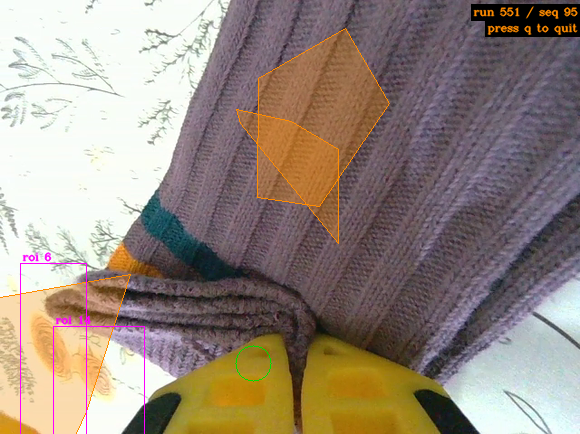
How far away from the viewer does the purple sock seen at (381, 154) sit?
71 mm.
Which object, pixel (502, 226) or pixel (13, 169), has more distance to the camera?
Pixel (13, 169).
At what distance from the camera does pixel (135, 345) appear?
112 mm.
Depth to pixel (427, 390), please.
63 mm.
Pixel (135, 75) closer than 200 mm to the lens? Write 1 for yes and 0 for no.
1
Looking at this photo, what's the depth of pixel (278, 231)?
86 mm.
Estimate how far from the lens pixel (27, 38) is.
135 mm.
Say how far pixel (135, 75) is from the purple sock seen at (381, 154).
84 mm.
